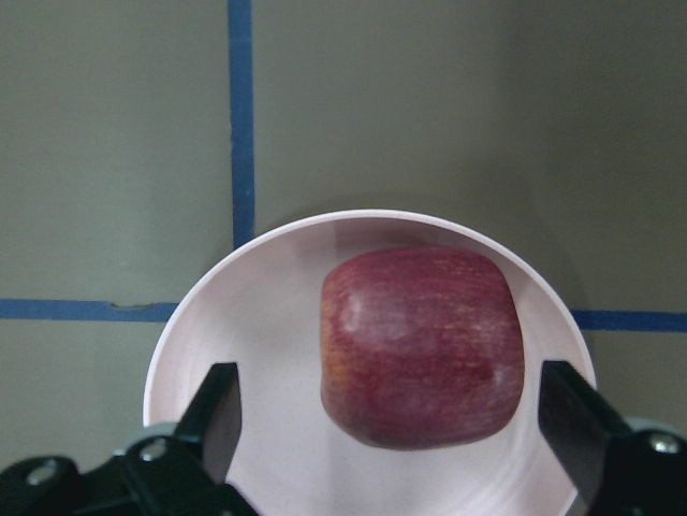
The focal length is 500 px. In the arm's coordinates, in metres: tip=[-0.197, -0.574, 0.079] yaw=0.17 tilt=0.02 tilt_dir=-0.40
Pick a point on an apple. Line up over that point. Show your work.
Apple: at (423, 357)
Spot straight below the gripper: (388, 378)
Error right in the image: about 0.011 m
Error up in the image: about 0.008 m
Image right, in the arm's axes = (cos(yaw), sin(yaw)) = (cos(0.17), sin(0.17)) = (0.986, 0.169)
Image up, in the arm's axes = (-sin(yaw), cos(yaw)) = (-0.169, 0.986)
Move = error right * image right + error up * image up = 0.011 * (0.986, 0.169) + 0.008 * (-0.169, 0.986) = (0.009, 0.010) m
Goal = tip + move = (-0.197, -0.574) + (0.009, 0.010) = (-0.188, -0.564) m
Length of the move = sqrt(0.009^2 + 0.010^2) = 0.013 m
Lined up already (within 0.02 m)? 0.013 < 0.02, so yes
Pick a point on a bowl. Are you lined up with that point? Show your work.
Bowl: at (251, 312)
Spot straight below the gripper: (388, 378)
Error right in the image: about -0.057 m
Error up in the image: about 0.001 m
Image right, in the arm's axes = (cos(yaw), sin(yaw)) = (cos(0.17), sin(0.17)) = (0.986, 0.169)
Image up, in the arm's axes = (-sin(yaw), cos(yaw)) = (-0.169, 0.986)
Move = error right * image right + error up * image up = -0.057 * (0.986, 0.169) + 0.001 * (-0.169, 0.986) = (-0.056, -0.009) m
Goal = tip + move = (-0.197, -0.574) + (-0.056, -0.009) = (-0.253, -0.583) m
Length of the move = sqrt((-0.056)^2 + (-0.009)^2) = 0.057 m
Lined up (within 0.02 m)? 0.057 >= 0.02, so no
